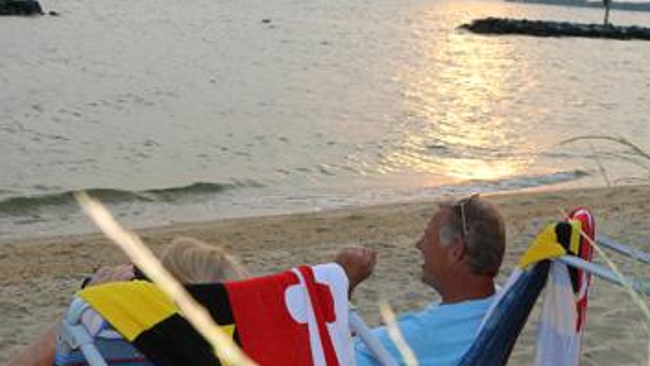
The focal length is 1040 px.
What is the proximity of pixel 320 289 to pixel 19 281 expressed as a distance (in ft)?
17.7

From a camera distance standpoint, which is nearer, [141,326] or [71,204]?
[141,326]

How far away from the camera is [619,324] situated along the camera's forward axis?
221 inches

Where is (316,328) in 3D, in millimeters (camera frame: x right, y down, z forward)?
(-17, 295, 2156)

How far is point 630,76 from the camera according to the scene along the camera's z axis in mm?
39157

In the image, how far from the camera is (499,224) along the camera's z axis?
9.59ft

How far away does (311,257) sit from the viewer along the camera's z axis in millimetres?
8426

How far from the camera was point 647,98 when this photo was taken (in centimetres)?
2962

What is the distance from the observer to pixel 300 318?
214 cm

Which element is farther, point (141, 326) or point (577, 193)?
point (577, 193)

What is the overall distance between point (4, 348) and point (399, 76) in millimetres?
28210

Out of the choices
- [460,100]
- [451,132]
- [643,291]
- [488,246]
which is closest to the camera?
[643,291]

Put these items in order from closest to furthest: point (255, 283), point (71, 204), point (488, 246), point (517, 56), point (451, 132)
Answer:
point (255, 283)
point (488, 246)
point (71, 204)
point (451, 132)
point (517, 56)

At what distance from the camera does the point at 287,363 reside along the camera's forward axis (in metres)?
2.12

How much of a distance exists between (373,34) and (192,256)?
6329 centimetres

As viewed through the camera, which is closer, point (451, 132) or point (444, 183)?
point (444, 183)

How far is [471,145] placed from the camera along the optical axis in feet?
59.9

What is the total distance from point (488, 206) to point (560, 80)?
3379 cm

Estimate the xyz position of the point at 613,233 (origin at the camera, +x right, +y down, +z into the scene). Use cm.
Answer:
(251, 44, 910)

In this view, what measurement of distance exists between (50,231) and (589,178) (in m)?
8.13

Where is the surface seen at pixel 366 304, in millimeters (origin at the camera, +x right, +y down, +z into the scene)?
(253, 732, 6412)

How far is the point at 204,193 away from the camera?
41.0 feet

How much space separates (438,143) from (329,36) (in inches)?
1617
